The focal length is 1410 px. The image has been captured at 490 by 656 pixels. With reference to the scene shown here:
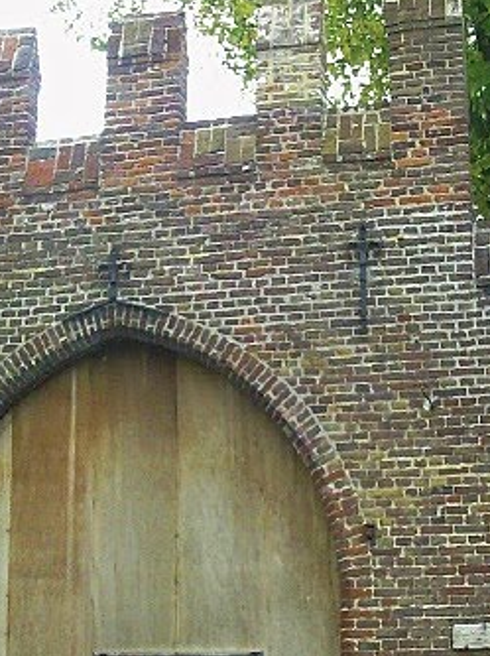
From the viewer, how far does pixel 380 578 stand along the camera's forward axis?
9.89 metres

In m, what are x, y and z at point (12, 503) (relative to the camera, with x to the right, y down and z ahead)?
(-1.87, 1.41, 11.27)

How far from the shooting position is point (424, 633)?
970cm

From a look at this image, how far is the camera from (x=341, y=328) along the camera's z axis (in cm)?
1048

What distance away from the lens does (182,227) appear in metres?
11.1

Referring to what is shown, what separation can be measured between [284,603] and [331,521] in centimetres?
81

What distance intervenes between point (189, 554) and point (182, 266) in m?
2.23

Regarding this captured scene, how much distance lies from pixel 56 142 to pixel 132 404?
90.5 inches

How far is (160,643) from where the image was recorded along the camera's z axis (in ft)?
35.0

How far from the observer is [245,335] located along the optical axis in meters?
10.7

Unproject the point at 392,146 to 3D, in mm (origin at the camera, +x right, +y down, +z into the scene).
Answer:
(1103, -1347, 10637)

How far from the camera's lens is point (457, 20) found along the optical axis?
10727 mm

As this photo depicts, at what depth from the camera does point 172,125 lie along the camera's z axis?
11.3m

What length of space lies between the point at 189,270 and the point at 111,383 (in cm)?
112

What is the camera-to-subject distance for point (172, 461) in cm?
1096

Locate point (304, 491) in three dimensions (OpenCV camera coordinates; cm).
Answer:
(45, 123, 1056)

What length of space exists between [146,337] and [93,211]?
1144 millimetres

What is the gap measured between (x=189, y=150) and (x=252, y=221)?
850mm
